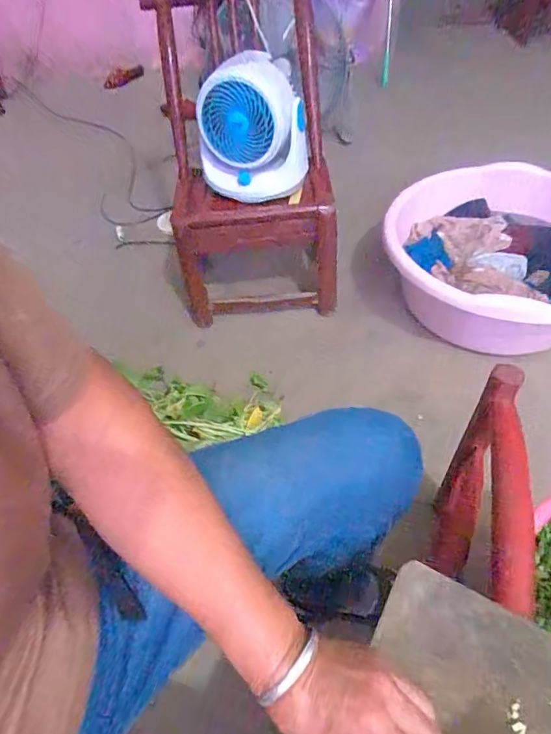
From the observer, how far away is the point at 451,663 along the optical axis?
14.69 inches

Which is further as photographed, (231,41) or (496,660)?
(231,41)

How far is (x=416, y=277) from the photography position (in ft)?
3.123

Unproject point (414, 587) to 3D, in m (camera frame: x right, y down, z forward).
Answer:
(0.122, 0.194, 0.405)

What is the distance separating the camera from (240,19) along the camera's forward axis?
88.3 centimetres

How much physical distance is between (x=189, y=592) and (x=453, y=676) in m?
0.224

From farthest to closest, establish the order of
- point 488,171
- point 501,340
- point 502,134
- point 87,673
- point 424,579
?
point 488,171 → point 501,340 → point 502,134 → point 424,579 → point 87,673

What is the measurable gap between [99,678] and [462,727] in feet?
0.939

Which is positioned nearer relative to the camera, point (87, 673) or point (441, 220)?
point (87, 673)

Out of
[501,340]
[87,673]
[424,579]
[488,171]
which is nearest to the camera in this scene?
[87,673]

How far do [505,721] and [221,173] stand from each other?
98.4 cm

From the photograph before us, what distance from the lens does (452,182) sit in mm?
1195

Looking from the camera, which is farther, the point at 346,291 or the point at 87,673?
the point at 346,291

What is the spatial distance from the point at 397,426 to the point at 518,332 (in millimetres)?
714

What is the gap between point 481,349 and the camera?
1075 millimetres

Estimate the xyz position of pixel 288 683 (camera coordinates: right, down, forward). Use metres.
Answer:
(0.009, 0.216, 0.316)

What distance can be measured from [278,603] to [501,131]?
36.66 inches

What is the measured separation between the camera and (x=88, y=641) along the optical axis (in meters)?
0.361

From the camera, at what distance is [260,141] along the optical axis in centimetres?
88.0

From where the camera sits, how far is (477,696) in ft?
1.179

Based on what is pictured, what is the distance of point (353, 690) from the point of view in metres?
0.309

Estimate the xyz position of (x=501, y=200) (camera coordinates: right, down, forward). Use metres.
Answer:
(0.577, -0.425, 1.176)

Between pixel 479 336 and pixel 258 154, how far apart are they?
0.628m
